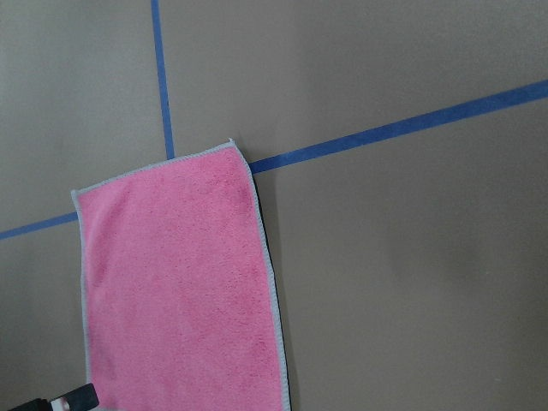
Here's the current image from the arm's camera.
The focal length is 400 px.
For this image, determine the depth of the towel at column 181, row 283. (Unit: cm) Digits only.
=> 36.3
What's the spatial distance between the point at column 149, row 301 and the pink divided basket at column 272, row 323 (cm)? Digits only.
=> No pink divided basket in view.
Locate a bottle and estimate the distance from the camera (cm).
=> No bottle in view.
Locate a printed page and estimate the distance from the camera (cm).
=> Can't see any printed page.
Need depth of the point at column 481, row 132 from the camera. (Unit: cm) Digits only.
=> 24.6
